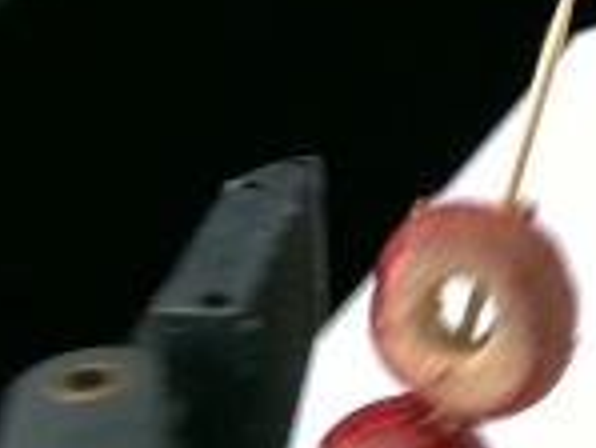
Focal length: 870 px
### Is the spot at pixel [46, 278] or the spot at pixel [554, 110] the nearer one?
The spot at pixel [554, 110].

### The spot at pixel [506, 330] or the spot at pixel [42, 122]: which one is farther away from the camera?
The spot at pixel [42, 122].

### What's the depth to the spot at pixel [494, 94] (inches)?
56.4 inches.

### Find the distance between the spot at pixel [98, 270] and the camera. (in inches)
47.7 inches.

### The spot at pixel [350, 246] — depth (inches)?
52.4 inches.

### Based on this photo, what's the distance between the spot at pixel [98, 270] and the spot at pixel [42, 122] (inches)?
8.1 inches.

